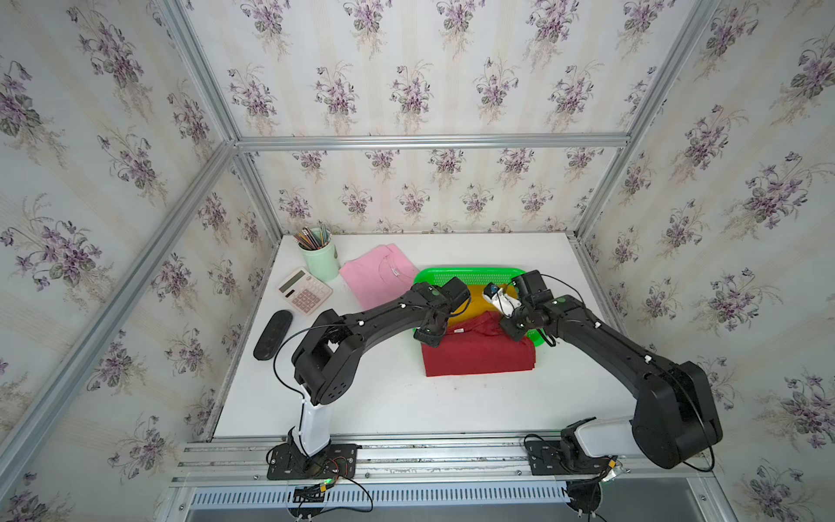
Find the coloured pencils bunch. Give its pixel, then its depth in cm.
(307, 239), 102.5 cm
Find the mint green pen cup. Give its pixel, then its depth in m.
(322, 263), 1.046 m
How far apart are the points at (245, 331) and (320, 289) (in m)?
0.27
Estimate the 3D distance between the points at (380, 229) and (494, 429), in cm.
79.5
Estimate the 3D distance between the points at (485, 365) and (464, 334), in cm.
9.7
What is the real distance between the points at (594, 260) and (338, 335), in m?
1.05
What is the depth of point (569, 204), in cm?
118.4
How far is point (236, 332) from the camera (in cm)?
100.3
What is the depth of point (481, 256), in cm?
115.4
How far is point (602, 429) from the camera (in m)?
0.57
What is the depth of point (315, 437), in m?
0.61
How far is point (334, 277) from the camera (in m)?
1.10
